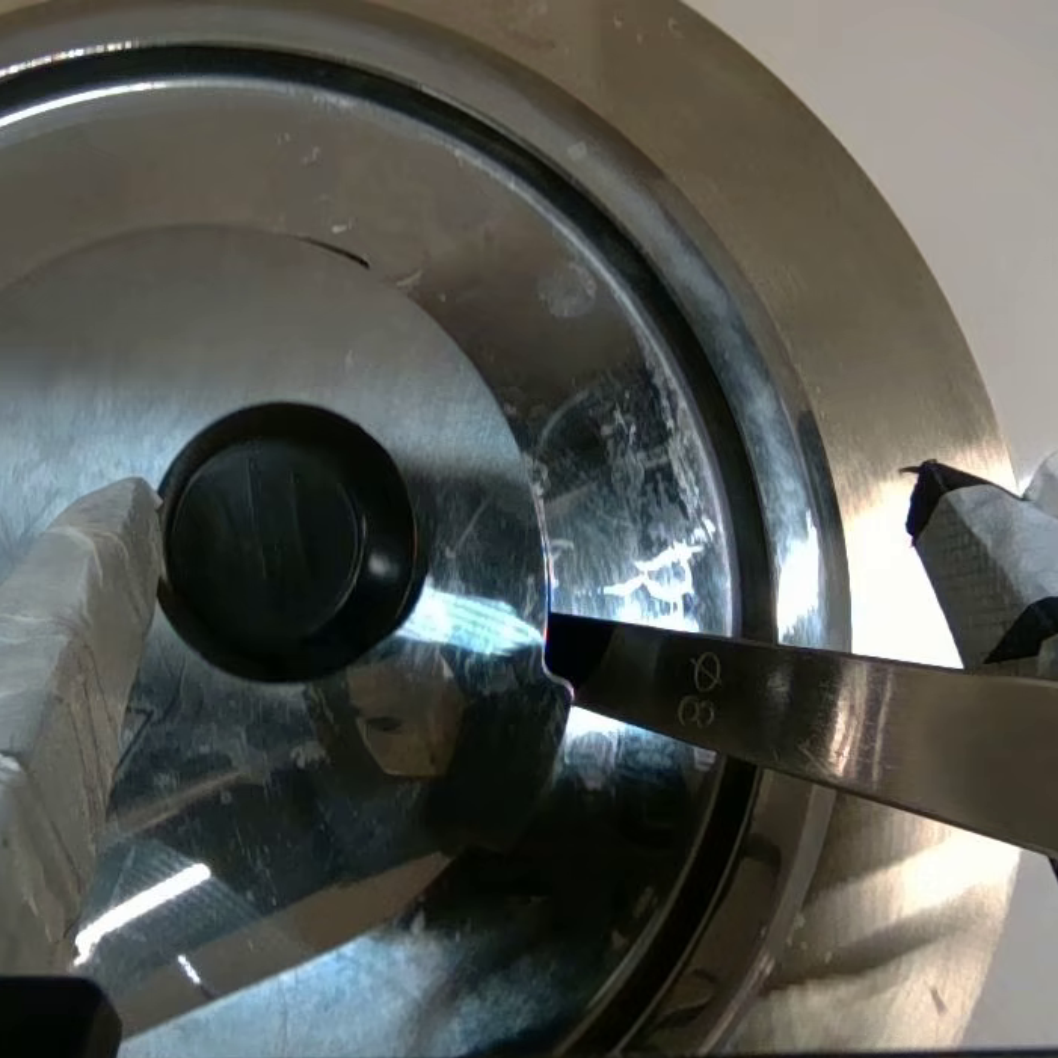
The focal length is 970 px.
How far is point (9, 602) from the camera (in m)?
0.09
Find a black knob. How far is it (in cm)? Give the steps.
Pixel: (289, 535)
Edges: (291, 683), (296, 404)
Size in the image = sqrt((296 - 291)^2 + (683 - 404)^2) = 279 px
Physical size: about 4.4 cm
Distance = focal length * physical size / size in the image = 970 * 4.4 / 279 = 15.3 cm
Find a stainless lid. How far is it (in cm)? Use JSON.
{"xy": [20, 349], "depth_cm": 18.8}
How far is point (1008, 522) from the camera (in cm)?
10.3
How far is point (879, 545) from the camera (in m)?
0.16
